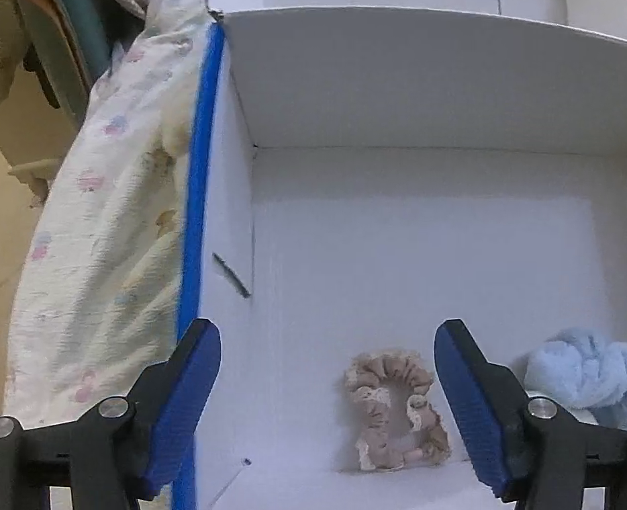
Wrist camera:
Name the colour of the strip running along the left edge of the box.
Bright blue
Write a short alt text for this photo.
An open gripper with two dark fingers hovers over a white box containing a ruffled fabric loop and a fluffy light blue item.
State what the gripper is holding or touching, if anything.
The gripper is open and isn't holding anything.
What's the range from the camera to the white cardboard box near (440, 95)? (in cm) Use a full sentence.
Measured from the camera, the white cardboard box near (440, 95) is 23.0 cm away.
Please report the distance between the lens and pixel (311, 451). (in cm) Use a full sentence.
From the lens, pixel (311, 451) is about 22.8 cm away.
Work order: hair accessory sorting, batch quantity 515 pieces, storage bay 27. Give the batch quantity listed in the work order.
The batch quantity is 515 pieces.
